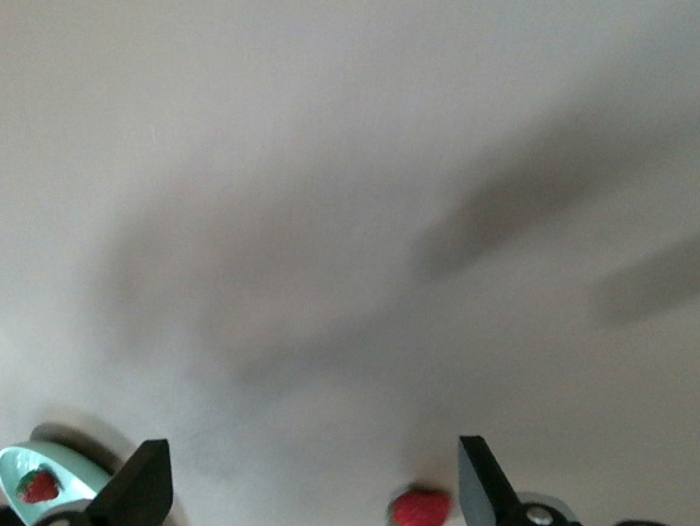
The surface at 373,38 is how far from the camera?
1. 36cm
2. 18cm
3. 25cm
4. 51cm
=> 2
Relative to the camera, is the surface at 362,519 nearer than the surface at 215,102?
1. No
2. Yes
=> 1
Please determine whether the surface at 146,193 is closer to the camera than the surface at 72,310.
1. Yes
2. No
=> 1
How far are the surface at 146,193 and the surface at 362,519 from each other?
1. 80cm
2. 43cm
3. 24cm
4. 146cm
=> 3
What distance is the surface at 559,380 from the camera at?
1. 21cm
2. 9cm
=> 1
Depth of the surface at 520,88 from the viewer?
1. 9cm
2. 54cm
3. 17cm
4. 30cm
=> 3
